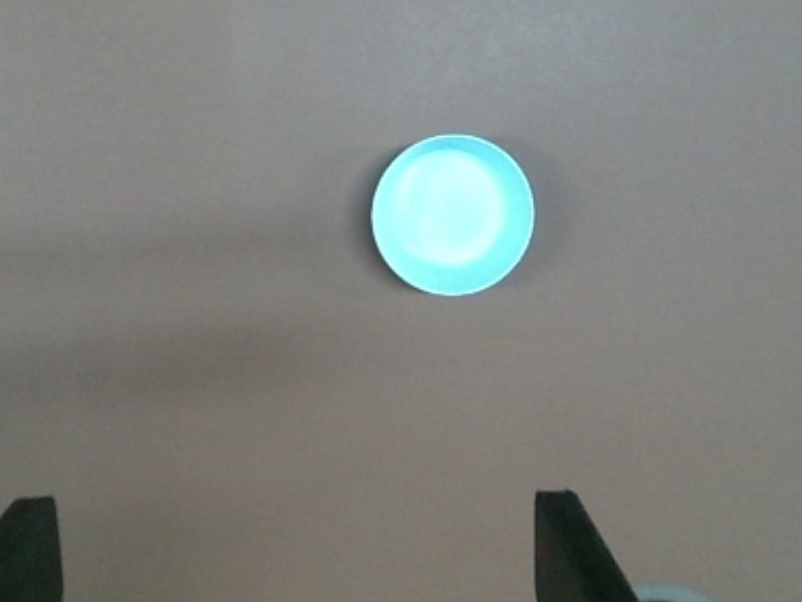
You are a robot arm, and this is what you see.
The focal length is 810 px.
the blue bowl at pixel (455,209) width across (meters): 0.12
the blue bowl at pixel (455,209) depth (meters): 0.64
